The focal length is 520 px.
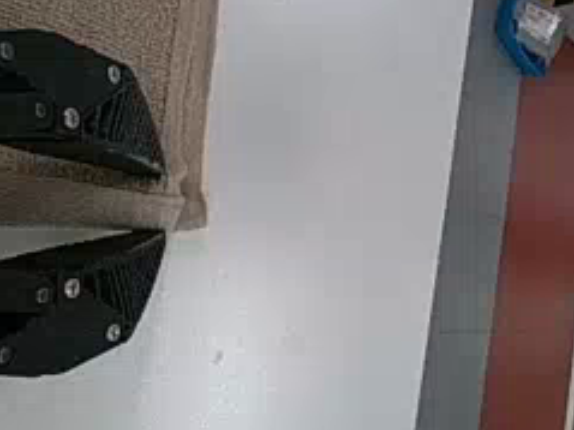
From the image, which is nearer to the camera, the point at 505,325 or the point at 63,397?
the point at 63,397

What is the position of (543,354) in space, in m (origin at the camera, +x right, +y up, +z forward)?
(1.142, -0.622, 2.224)

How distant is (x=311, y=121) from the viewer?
0.894ft

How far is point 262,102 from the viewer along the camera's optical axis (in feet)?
0.833

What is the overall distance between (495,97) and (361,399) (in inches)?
70.32

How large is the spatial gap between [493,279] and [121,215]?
1920 mm

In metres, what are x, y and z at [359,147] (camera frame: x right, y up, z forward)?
(0.042, 0.038, 0.295)

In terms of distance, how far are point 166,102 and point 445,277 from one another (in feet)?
5.293

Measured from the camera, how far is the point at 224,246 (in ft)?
0.804

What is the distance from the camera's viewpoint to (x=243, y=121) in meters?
0.248

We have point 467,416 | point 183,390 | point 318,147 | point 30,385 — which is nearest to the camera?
point 30,385

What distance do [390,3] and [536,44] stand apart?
179.7 centimetres

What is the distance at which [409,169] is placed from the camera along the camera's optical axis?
12.70 inches

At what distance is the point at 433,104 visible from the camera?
0.334 m

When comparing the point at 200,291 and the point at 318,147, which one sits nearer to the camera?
the point at 200,291

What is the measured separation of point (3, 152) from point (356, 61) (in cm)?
18.4

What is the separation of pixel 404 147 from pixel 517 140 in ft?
6.126

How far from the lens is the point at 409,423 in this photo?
1.100 ft

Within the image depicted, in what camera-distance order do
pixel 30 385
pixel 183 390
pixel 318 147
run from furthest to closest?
pixel 318 147 > pixel 183 390 > pixel 30 385

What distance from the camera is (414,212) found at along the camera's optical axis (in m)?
0.328

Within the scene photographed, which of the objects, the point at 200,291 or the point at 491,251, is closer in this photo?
the point at 200,291

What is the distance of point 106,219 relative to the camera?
19.8 cm

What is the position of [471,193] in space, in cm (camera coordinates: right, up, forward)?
(65.1, 7.6, 177.8)
